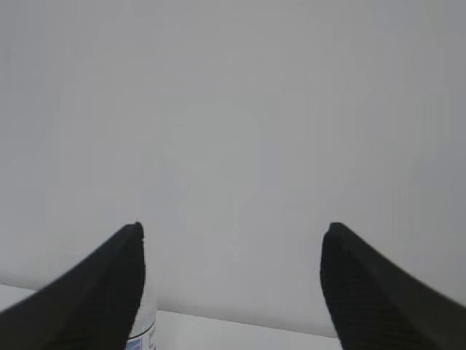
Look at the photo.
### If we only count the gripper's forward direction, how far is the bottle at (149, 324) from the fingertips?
approximately 17.8 centimetres

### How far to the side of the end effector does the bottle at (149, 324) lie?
left 8.3 centimetres

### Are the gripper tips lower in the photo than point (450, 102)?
yes

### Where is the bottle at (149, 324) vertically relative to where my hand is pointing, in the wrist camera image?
down 24.0 centimetres

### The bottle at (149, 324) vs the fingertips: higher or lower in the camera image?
lower

